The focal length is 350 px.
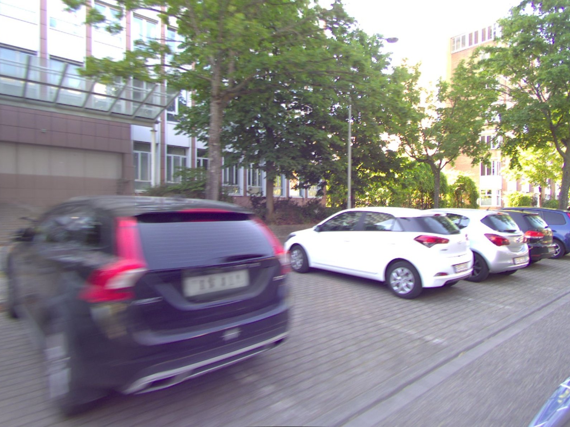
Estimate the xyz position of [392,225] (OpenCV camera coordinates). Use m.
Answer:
(1.89, 0.20, 6.24)

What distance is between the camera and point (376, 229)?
6439mm

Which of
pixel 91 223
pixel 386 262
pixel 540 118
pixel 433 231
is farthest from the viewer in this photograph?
pixel 540 118

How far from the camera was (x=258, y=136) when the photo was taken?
14197mm

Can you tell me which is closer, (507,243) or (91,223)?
(91,223)

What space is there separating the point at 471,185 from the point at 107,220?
43.1m

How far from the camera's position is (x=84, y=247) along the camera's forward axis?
8.43 ft

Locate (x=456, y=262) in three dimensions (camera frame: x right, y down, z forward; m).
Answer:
(2.80, 0.76, 5.76)

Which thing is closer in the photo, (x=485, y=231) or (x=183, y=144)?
(x=485, y=231)

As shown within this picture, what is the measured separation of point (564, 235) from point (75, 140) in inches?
816

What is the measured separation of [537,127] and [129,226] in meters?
18.4

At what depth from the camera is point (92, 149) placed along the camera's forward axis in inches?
734

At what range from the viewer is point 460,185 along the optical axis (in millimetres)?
41463

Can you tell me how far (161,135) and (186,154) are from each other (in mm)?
1875

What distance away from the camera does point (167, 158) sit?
70.2 ft

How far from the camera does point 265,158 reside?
528 inches

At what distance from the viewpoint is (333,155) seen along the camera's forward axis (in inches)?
603

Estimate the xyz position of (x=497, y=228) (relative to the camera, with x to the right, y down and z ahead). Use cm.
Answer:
(432, 30, 717)

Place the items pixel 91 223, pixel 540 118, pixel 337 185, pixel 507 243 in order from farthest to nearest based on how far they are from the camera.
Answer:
1. pixel 337 185
2. pixel 540 118
3. pixel 507 243
4. pixel 91 223

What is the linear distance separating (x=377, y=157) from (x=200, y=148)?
10.8 meters

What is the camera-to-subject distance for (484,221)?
7.34m

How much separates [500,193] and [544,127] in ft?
106
